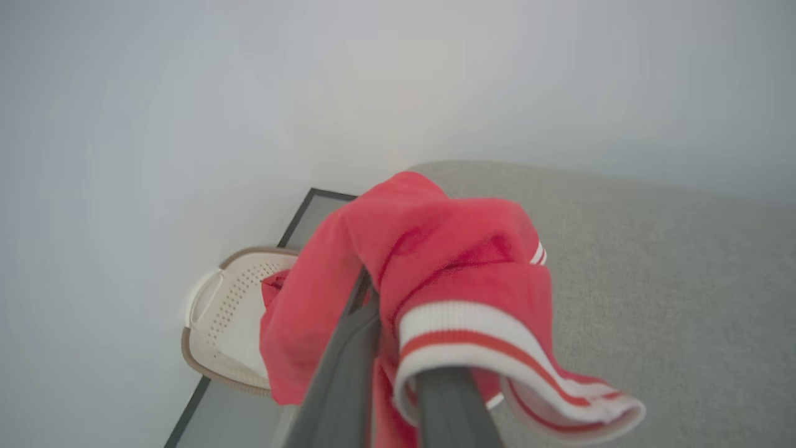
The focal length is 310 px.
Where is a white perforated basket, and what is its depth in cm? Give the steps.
Pixel: (225, 308)
Edges: (222, 381), (249, 249)
Apparent span = sqrt((249 - 222)^2 + (381 - 249)^2) = 135 px
Actual span ≈ 26.3 cm
Depth = focal length * actual span / apparent span = 310 * 26.3 / 135 = 60.4 cm
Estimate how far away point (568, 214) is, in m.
0.328
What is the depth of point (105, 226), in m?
0.418
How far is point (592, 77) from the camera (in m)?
0.394
